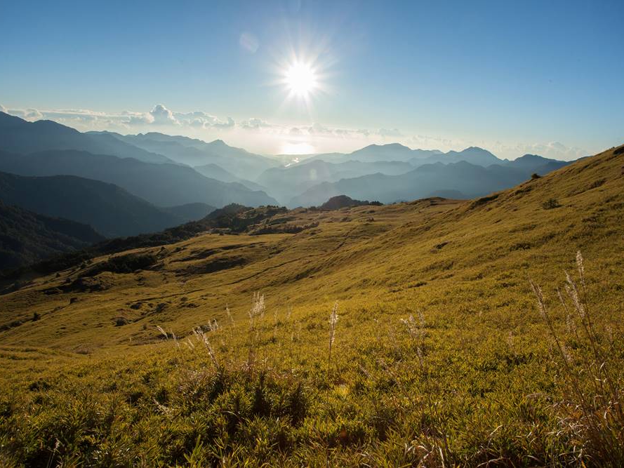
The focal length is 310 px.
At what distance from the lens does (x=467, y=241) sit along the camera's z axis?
2973cm

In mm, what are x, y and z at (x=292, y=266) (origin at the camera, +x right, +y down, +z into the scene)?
(-4197, 7237, 67585)

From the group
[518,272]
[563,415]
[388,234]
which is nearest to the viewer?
[563,415]

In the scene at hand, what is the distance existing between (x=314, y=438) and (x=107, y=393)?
22.7ft

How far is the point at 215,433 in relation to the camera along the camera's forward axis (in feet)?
17.7

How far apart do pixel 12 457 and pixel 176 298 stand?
70069 mm

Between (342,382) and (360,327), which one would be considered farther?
(360,327)

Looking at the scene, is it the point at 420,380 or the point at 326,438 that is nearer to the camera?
the point at 326,438

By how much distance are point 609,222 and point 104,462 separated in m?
30.0

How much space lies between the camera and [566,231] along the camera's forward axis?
2215cm

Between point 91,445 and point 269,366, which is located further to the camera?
point 269,366

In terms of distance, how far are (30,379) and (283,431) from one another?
14367mm

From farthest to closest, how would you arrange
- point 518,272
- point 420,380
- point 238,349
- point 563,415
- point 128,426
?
point 518,272, point 238,349, point 420,380, point 128,426, point 563,415

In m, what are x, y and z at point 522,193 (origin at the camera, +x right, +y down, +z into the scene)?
(30.98, -5.90, 43.99)

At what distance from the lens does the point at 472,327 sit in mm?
11929

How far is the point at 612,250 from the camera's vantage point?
17.6 metres

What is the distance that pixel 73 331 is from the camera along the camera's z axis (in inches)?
2173

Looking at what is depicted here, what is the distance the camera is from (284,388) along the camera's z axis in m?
6.63

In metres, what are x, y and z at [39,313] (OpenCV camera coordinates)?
(-65.74, 19.33, 76.08)

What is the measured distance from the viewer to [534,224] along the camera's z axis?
86.1 feet

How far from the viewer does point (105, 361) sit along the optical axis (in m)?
15.0

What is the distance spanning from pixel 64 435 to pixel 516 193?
2108 inches

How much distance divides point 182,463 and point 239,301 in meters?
49.9
